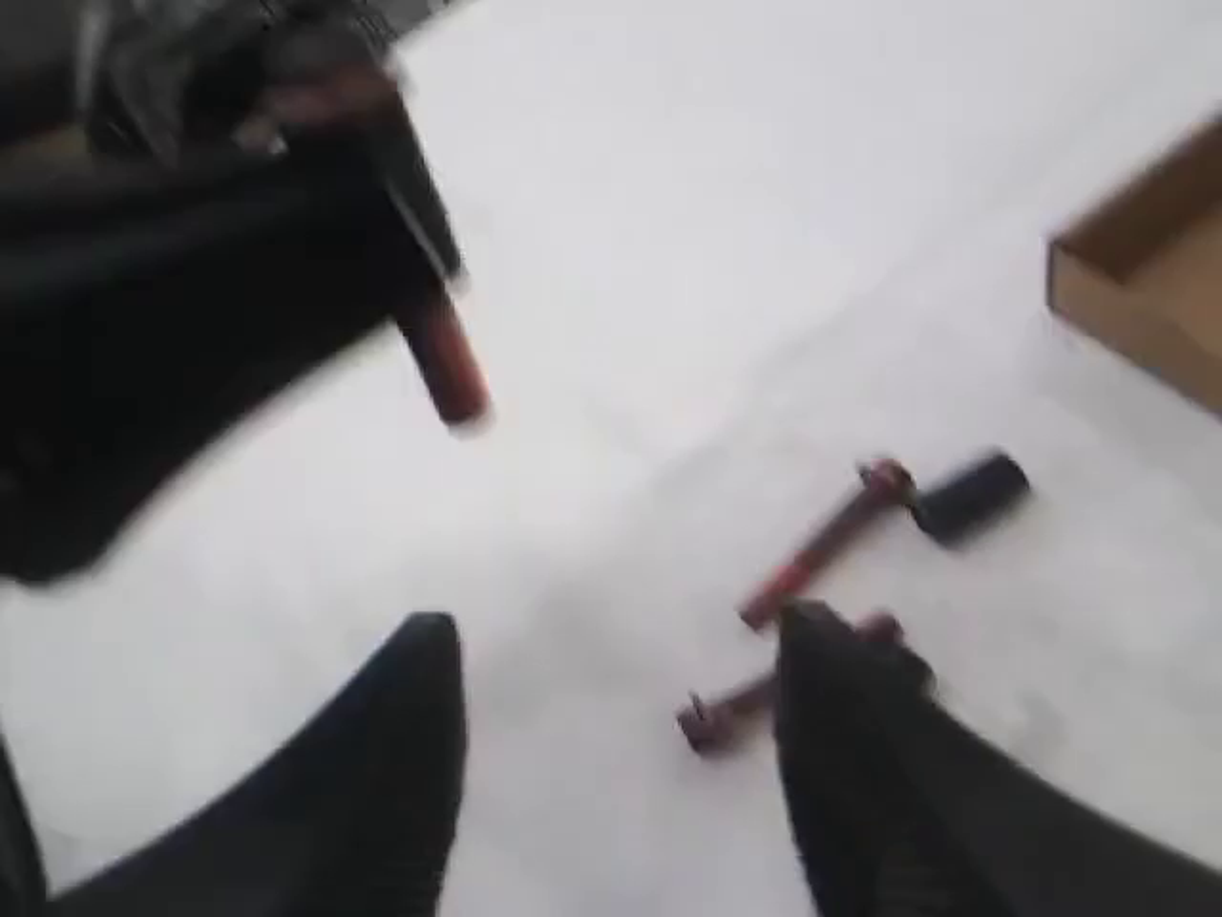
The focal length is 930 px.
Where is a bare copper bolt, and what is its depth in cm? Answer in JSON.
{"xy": [884, 491], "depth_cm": 31.0}
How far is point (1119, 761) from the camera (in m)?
0.256
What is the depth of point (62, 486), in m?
0.129
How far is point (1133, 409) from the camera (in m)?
0.315
